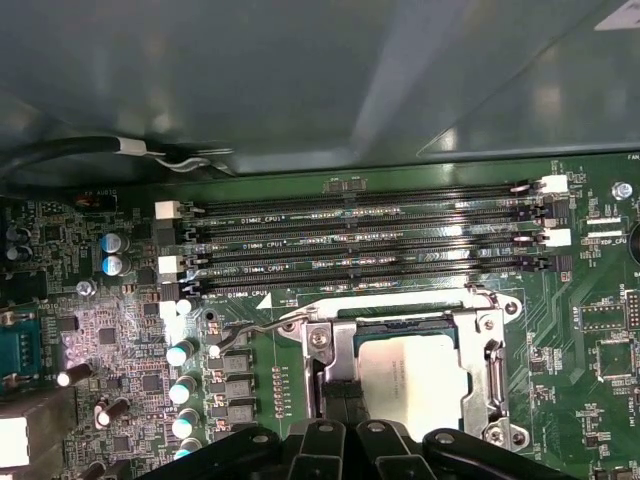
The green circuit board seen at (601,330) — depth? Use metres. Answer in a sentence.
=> The green circuit board seen at (601,330) sits about 0.169 m away.
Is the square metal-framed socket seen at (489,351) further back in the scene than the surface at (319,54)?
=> yes
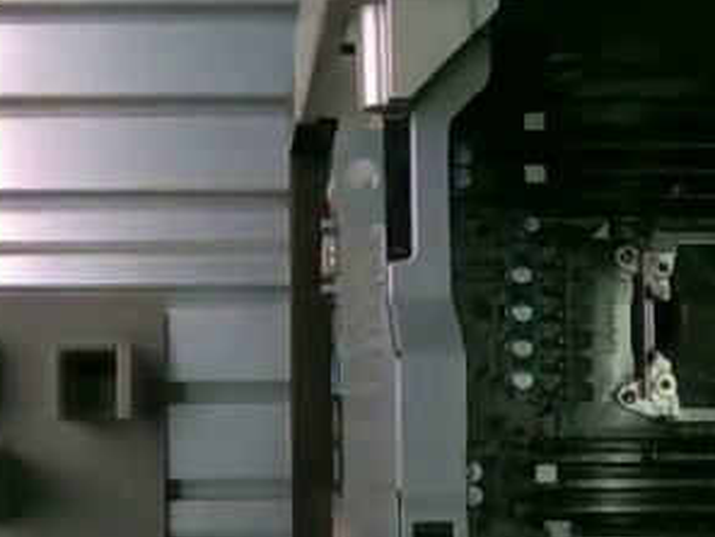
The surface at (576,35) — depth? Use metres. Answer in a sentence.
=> The surface at (576,35) sits about 0.332 m away.
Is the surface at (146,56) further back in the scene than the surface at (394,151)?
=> yes
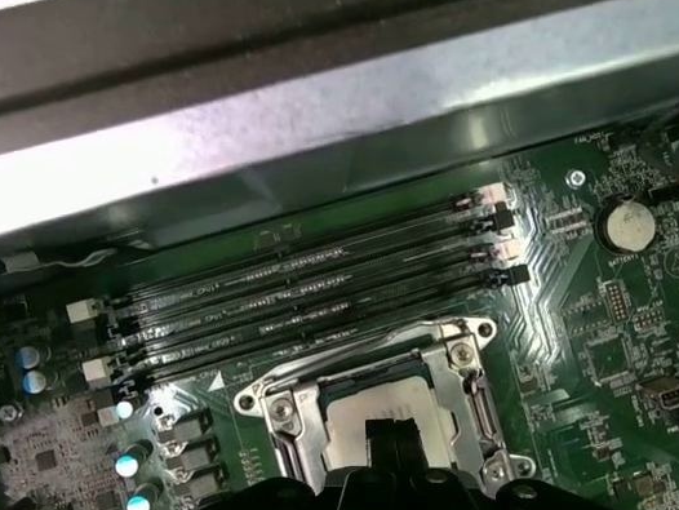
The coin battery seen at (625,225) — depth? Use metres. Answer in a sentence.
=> The coin battery seen at (625,225) sits about 0.193 m away.
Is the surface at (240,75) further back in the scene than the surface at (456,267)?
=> no
